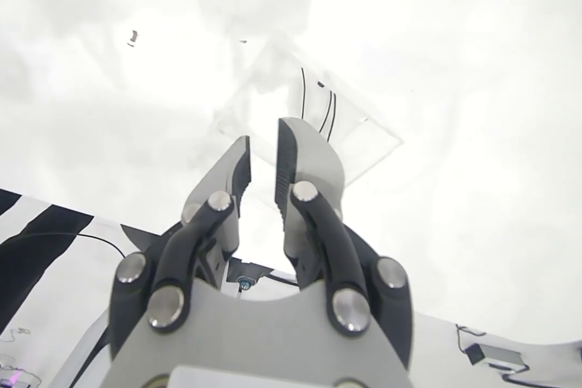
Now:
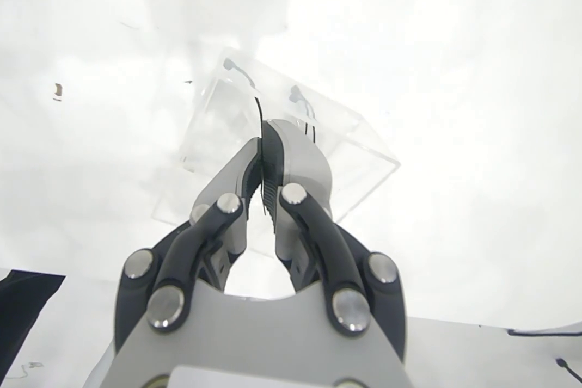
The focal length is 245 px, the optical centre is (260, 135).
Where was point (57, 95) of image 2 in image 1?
[132, 41]
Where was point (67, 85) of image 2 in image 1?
[141, 34]
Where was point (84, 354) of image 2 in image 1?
[71, 328]
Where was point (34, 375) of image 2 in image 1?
[20, 341]
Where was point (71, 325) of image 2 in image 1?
[64, 297]
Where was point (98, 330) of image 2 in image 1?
[89, 306]
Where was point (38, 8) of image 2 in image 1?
out of view
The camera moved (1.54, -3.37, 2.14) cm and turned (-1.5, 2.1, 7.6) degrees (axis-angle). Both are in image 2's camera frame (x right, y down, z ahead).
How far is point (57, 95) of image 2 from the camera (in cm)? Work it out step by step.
In image 1: (132, 41)
Lens distortion: small
Corrected for the turn = (132, 41) rotated by (1.5, -2.1, -7.6) degrees = (107, 50)
Shift in x = 107 - 57 = 50 px
Pixels from centre = 107 - 260 = -153 px
Depth = (focal length * move right - pixels from centre * move ahead) / shift = (245 * 1.54 - (-153) * 2.14) / 50 = (377.3 - (-327.42)) / 50 = 704.72 / 50 = 14.1 cm
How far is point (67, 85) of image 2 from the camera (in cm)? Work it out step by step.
In image 1: (141, 34)
Lens distortion: small
Corrected for the turn = (141, 34) rotated by (1.5, -2.1, -7.6) degrees = (115, 42)
Shift in x = 115 - 67 = 48 px
Pixels from centre = 115 - 260 = -145 px
Depth = (focal length * move right - pixels from centre * move ahead) / shift = (245 * 1.54 - (-145) * 2.14) / 48 = (377.3 - (-310.3)) / 48 = 687.6 / 48 = 14.3 cm
